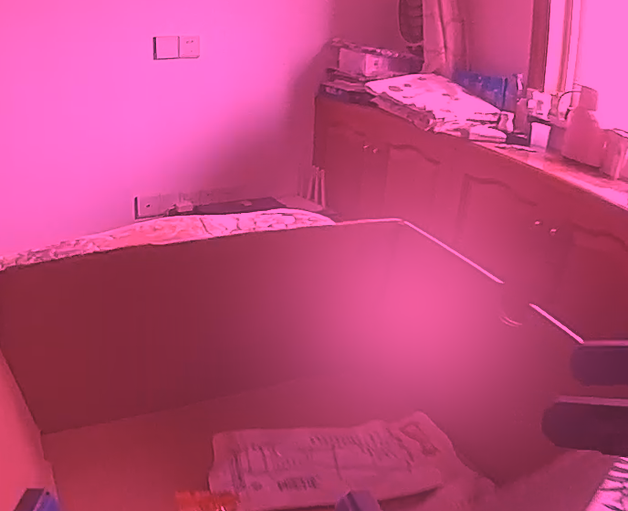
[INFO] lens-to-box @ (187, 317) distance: 0.35 m
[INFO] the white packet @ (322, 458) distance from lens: 0.32 m
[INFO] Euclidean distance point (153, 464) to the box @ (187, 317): 0.10 m
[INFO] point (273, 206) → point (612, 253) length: 1.33 m
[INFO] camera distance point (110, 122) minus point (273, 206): -0.38 m
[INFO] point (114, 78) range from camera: 1.80 m
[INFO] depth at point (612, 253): 1.27 m
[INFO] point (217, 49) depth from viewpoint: 1.97 m
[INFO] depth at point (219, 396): 0.39 m
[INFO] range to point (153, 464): 0.32 m
